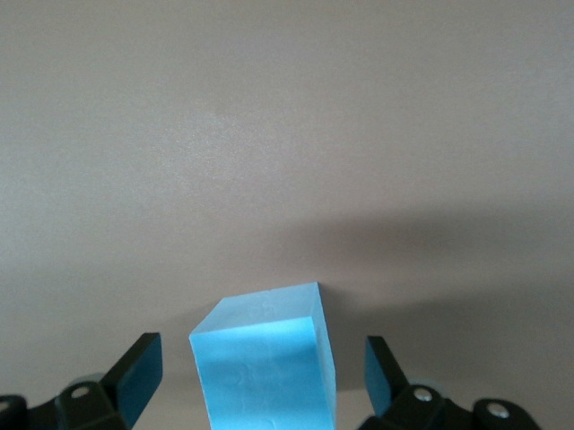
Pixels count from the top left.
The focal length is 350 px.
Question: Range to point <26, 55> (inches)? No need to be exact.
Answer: 9 inches

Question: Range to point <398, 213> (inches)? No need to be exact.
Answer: 8 inches

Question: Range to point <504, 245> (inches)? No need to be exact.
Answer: 8 inches

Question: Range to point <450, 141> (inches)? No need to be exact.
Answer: 8 inches

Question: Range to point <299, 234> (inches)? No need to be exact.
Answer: 8 inches

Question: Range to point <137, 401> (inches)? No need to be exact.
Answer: 5 inches

